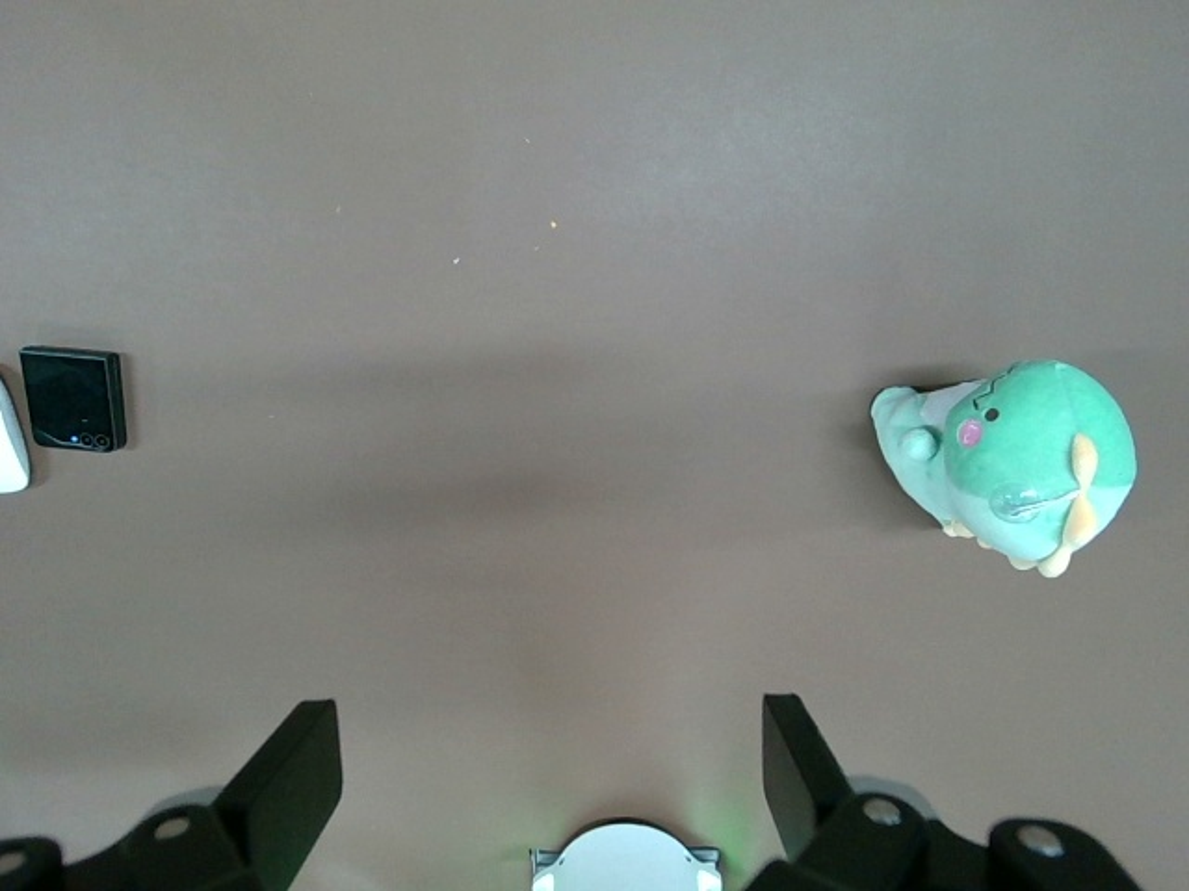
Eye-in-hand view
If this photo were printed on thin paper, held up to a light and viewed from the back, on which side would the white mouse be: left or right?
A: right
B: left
A: right
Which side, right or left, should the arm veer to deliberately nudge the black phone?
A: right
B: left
B: left
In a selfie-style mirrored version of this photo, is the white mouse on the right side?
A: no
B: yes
B: yes
